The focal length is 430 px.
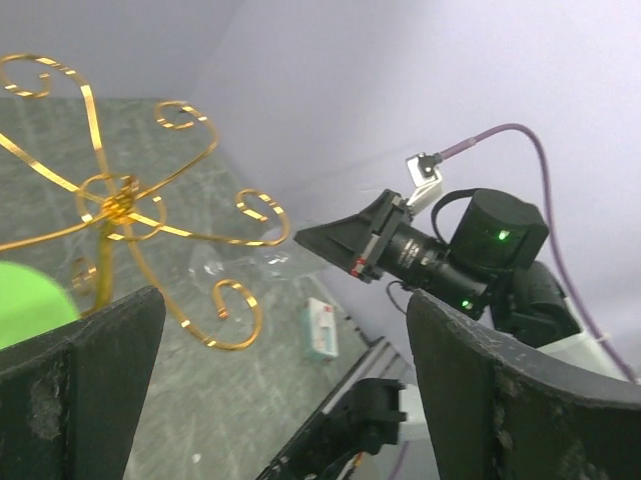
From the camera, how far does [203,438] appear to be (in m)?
0.549

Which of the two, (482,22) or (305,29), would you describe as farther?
(305,29)

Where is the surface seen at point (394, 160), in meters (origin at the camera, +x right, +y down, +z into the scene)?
(0.136, -0.149, 0.816)

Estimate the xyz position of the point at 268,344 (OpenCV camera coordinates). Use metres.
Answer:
(-0.086, 0.174, 0.714)

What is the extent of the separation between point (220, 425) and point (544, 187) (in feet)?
2.028

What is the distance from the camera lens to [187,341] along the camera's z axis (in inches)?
24.44

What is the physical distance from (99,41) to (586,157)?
2.676 feet

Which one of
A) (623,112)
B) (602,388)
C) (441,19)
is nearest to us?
(602,388)

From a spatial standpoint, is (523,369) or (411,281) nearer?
(523,369)

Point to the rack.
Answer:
(118,195)

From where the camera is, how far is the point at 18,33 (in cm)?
61.0

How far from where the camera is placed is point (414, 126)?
0.779m

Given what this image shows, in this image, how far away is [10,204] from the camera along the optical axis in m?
0.570

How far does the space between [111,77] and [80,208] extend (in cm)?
30.8

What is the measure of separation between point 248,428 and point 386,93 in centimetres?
60.4

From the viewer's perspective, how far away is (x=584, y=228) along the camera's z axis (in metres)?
0.711

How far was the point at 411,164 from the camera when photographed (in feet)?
1.570

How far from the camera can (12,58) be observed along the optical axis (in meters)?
0.633
